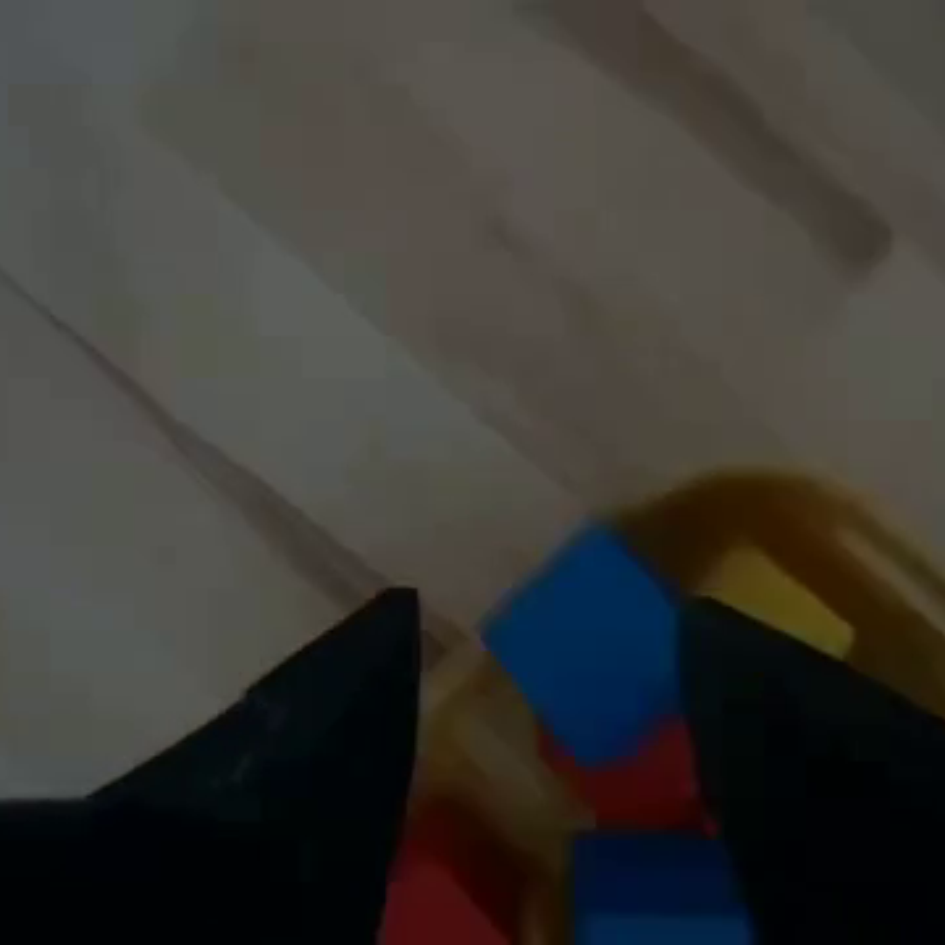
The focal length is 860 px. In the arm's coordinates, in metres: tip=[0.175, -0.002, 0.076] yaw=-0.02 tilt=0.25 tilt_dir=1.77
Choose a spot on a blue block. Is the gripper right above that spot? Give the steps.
Blue block: at (589, 647)
Spot straight below the gripper: (553, 556)
Error right in the image ≈ 0.006 m
Error up in the image ≈ -0.015 m
Image right, in the arm's axes = (cos(yaw), sin(yaw)) = (cos(-0.02), sin(-0.02)) = (1.000, -0.020)
Image up, in the arm's axes = (-sin(yaw), cos(yaw)) = (0.020, 1.000)
Move = error right * image right + error up * image up = 0.006 * (1.000, -0.020) + (-0.015) * (0.020, 1.000) = (0.006, -0.015) m
Goal = tip + move = (0.175, -0.002) + (0.006, -0.015) = (0.181, -0.017) m
Length of the move = sqrt(0.006^2 + (-0.015)^2) = 0.016 m
Lined up (within 0.02 m)? 0.016 < 0.02, so yes
